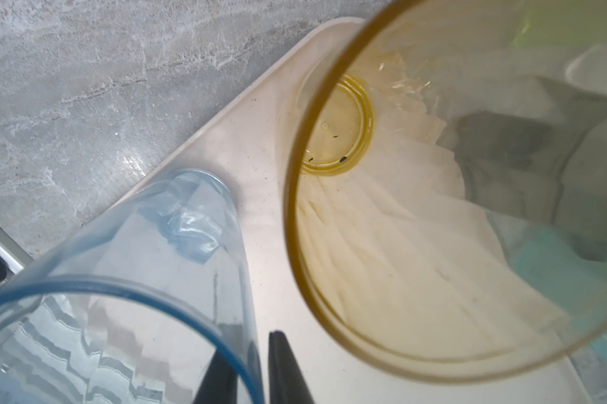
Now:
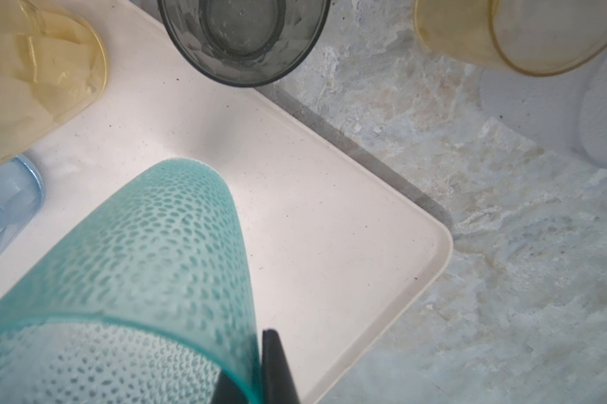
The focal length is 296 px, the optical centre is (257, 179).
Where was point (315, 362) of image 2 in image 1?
out of view
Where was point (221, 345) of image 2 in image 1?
moved
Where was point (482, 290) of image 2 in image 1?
out of view
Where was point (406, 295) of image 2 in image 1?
out of view
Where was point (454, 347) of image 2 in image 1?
out of view
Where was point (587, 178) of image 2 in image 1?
out of view
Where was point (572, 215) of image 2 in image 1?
out of view
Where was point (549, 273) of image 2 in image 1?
out of view
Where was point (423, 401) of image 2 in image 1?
out of view
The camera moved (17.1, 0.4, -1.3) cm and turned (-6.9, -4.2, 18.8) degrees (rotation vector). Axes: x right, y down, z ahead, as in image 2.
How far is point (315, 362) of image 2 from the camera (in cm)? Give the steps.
Same point in image 1: out of view, so can't triangulate
Depth by eye ≈ 31.1 cm
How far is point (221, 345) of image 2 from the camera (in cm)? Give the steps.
Same point in image 1: it moved, so can't triangulate
Depth by eye ≈ 6.8 cm
